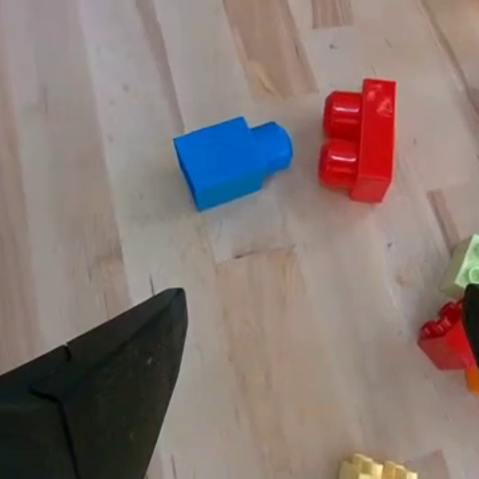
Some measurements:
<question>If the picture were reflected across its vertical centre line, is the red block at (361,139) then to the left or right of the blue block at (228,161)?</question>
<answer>left</answer>
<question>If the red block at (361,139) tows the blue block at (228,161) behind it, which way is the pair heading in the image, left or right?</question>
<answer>right</answer>
